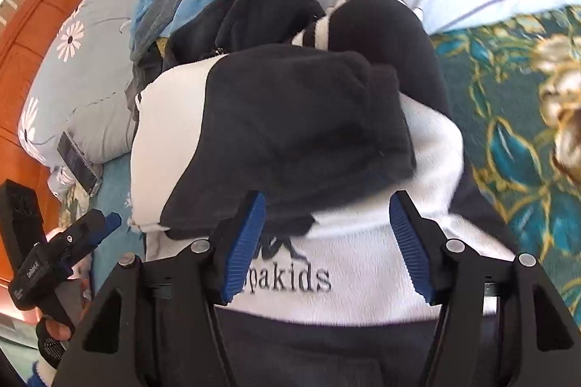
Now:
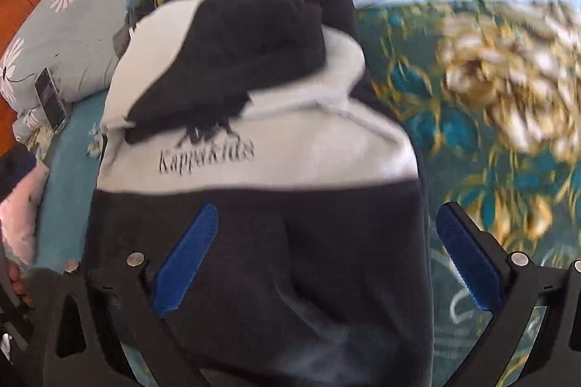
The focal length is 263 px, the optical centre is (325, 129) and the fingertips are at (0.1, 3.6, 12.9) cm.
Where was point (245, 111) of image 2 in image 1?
[311, 233]
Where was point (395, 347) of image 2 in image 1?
out of view
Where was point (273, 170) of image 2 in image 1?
[357, 305]
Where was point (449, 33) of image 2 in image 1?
[547, 67]
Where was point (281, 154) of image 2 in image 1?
[365, 285]
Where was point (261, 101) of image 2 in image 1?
[331, 222]
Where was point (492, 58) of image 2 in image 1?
out of view
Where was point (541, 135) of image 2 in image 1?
out of view
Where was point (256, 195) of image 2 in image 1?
[340, 331]
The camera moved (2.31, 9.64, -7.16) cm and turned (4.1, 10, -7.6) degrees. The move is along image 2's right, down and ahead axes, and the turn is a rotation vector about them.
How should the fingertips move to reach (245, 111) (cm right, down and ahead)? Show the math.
In image 1: (311, 233)
Lens distortion: small
Corrected for the turn = (311, 233) rotated by (-4.1, -10, 7.6) degrees = (247, 253)
Disparity in y = 253 - 111 = 142 px
Pixels from centre = 253 - 129 = 124 px
Depth = (focal length * move down - pixels from centre * move ahead) / disparity = (263 * 9.64 - 124 * (-7.16)) / 142 = (2535.32 - (-887.84)) / 142 = 3423.16 / 142 = 24.1 cm
Right of the camera ~ -7.7 cm
Down from the camera ~ -1.7 cm
From the fingertips = (right, down, depth) - fingertips = (-7.7, -1.7, 24.1) - (0.1, 3.6, 12.9) = (-7.8, -5.3, 11.2) cm
Between the fingers? no
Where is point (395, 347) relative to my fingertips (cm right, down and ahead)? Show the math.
In image 1: out of view, so can't triangulate
Estimated depth ~ 11.9 cm
Right of the camera ~ 4.4 cm
Down from the camera ~ 13.9 cm
From the fingertips = (right, down, depth) - fingertips = (4.4, 13.9, 11.9) - (0.1, 3.6, 12.9) = (4.3, 10.3, -1.0) cm
Between the fingers? no
